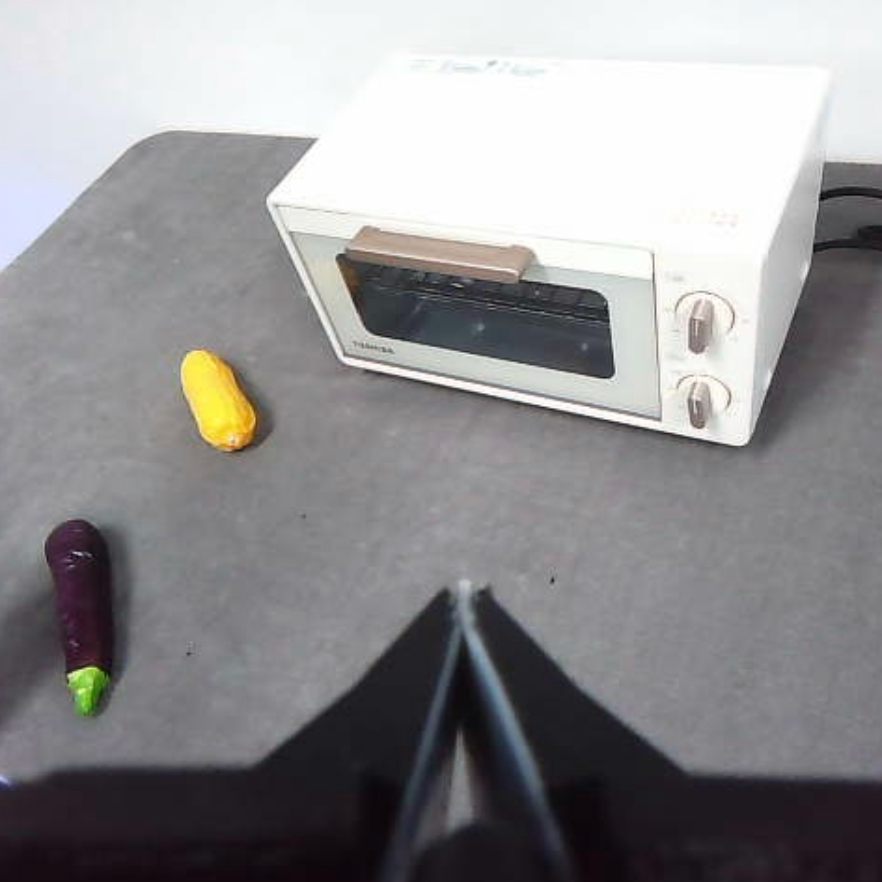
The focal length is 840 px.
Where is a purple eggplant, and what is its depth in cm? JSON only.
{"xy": [81, 582], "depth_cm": 64.4}
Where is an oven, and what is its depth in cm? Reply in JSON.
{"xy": [560, 234], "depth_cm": 53.3}
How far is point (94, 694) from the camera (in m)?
0.603
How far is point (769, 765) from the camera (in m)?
0.504
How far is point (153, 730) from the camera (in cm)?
59.4
